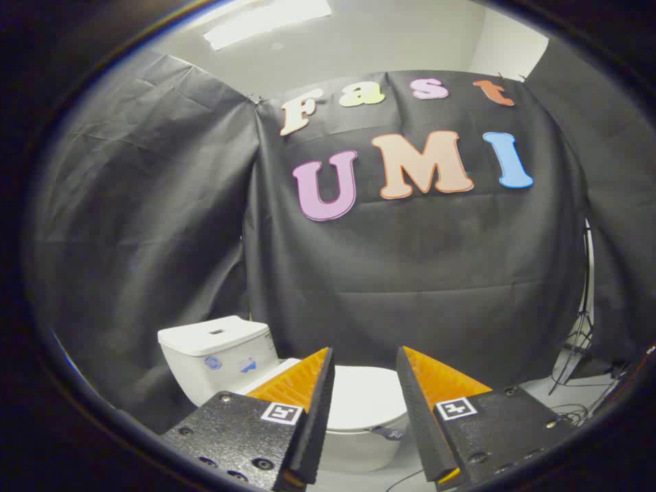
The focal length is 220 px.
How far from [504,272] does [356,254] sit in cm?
50.4

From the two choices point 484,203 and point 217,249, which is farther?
point 217,249

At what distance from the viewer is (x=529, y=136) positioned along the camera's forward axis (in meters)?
0.495

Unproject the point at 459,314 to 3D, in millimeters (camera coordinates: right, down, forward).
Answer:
(404, 251, 570)

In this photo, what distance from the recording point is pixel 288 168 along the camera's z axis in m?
0.913

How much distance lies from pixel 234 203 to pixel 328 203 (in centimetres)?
43.3

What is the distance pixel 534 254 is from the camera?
0.481 metres

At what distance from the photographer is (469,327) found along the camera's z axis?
548 mm

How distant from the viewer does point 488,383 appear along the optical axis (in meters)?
0.474

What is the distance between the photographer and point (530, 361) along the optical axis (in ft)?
1.383

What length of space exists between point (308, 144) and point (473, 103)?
31.48 inches

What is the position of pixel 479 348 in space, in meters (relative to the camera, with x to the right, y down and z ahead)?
(0.482, 0.394, 0.521)

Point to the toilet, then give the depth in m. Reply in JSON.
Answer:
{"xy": [225, 369], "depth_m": 0.339}

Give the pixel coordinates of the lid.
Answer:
(365, 403)

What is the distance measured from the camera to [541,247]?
1.539ft

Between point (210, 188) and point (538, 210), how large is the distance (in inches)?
49.80

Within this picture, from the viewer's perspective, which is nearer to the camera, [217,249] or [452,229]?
[452,229]

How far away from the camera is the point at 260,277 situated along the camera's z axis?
85.0 cm
